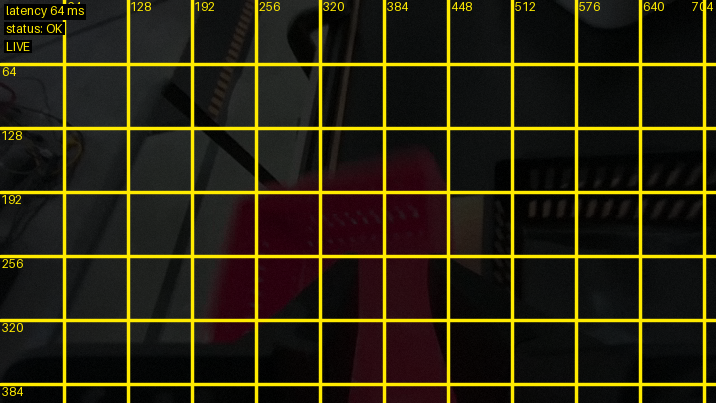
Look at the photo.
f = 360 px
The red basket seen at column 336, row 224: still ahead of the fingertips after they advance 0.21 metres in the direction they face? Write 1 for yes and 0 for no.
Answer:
0
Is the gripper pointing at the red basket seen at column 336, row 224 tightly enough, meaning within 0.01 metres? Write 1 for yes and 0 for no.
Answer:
0
